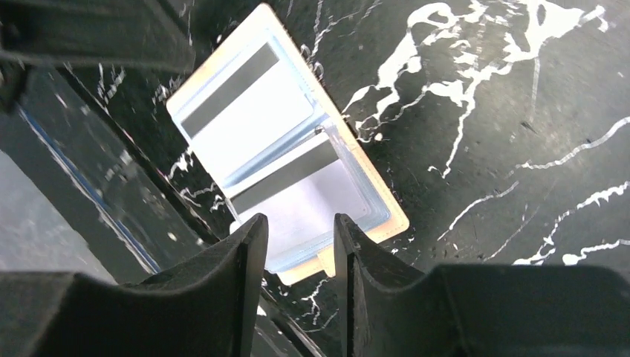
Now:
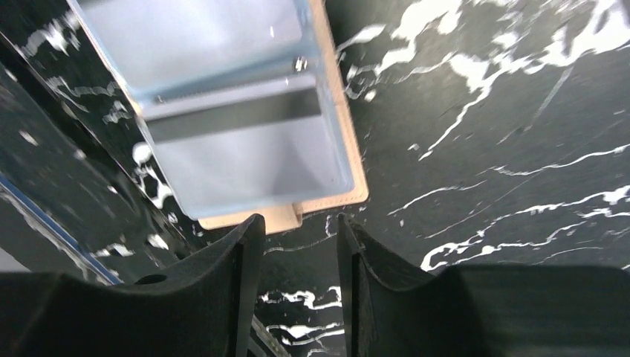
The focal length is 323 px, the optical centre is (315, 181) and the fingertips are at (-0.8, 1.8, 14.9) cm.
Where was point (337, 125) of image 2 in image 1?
[357, 165]
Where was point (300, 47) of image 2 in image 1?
[315, 119]
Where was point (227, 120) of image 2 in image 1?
[278, 183]
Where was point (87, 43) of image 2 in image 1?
[196, 160]
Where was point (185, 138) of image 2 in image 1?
[255, 204]
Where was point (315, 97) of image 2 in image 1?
[331, 148]
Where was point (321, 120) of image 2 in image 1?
[340, 163]
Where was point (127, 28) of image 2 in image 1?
[214, 142]
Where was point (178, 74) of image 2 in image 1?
[245, 161]
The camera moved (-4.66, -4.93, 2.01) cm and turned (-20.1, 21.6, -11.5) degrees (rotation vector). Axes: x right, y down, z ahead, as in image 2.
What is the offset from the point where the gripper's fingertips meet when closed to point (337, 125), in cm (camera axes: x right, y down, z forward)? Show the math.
Same point in image 1: (357, 165)
Lens distortion: small
With the camera's turn undone = (357, 165) rotated by (20.1, -21.6, 11.5) degrees = (246, 39)
Disparity in x = 246 - 337 = -91 px
Pixels from centre = 246 - 315 = -69 px
Depth = (focal length × move right - pixels from centre × move ahead) / disparity = (323 × (-4.66) - (-69) × 2.01) / (-91) = (-1505.18 - (-138.69)) / (-91) = -1366.49 / (-91) = 15.0 cm
Right of the camera = (x - centre x) × depth / focal length = (337 - 315) × 15.0 / 323 = 1.0 cm
Down from the camera = (y - centre y) × depth / focal length = (125 - 181) × 15.0 / 323 = -2.6 cm
Offset = (right, down, depth) - fingertips = (1.0, -2.6, 15.0) - (-0.8, 1.8, 14.9) = (1.8, -4.4, 0.1) cm
Between the fingers? no
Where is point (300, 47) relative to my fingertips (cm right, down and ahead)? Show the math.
Same point in image 1: (315, 119)
Lens distortion: small
With the camera's turn undone = (315, 119) rotated by (20.1, -21.6, 11.5) degrees = (206, -36)
Disparity in x = 206 - 300 = -94 px
Pixels from centre = 206 - 315 = -109 px
Depth = (focal length × move right - pixels from centre × move ahead) / disparity = (323 × (-4.66) - (-109) × 2.01) / (-94) = (-1505.18 - (-219.09)) / (-94) = -1286.09 / (-94) = 13.7 cm
Right of the camera = (x - centre x) × depth / focal length = (300 - 315) × 13.7 / 323 = -0.6 cm
Down from the camera = (y - centre y) × depth / focal length = (47 - 181) × 13.7 / 323 = -5.7 cm
Offset = (right, down, depth) - fingertips = (-0.6, -5.7, 13.7) - (-0.8, 1.8, 14.9) = (0.2, -7.5, -1.2) cm
Between the fingers? no
